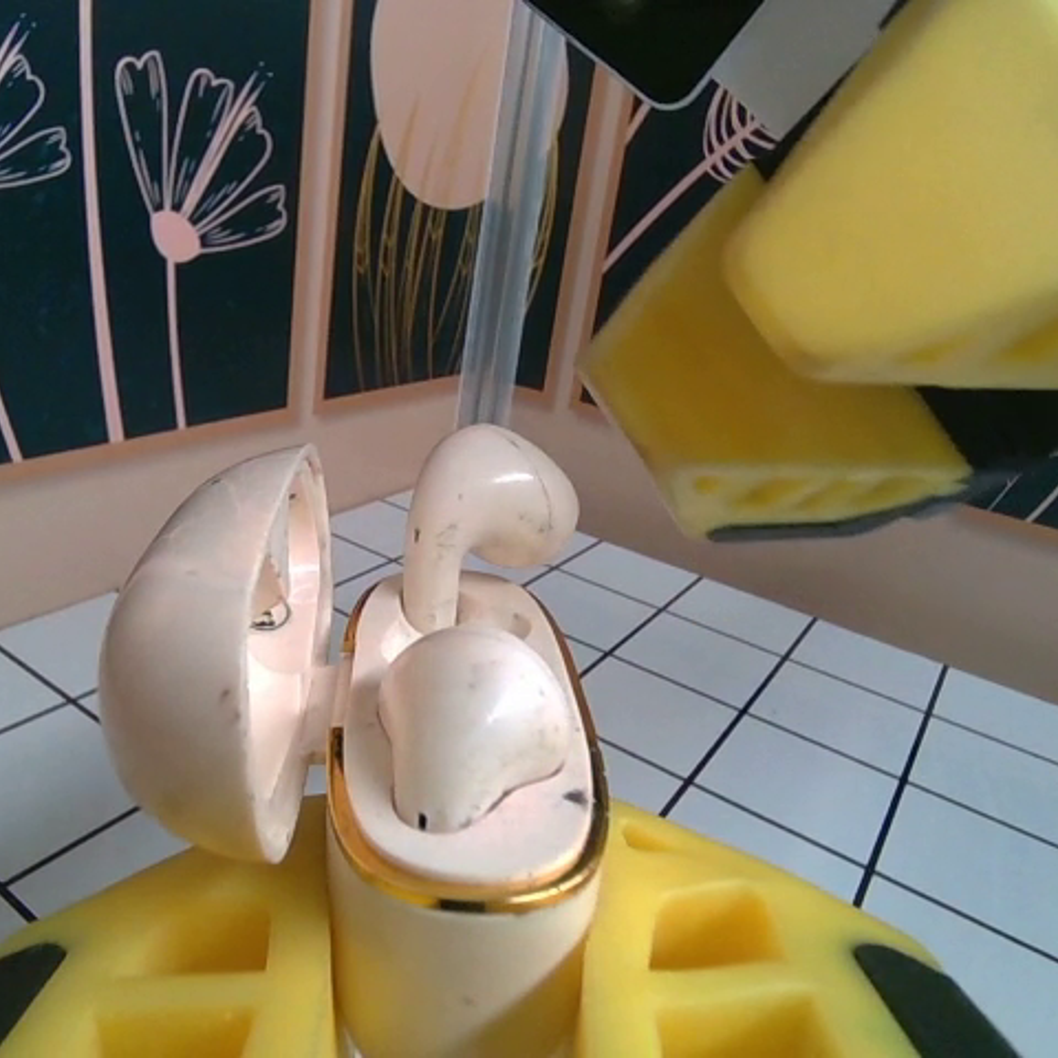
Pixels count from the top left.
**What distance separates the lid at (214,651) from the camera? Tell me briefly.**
I'd say 68 millimeters.

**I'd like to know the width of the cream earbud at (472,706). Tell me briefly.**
15 millimeters

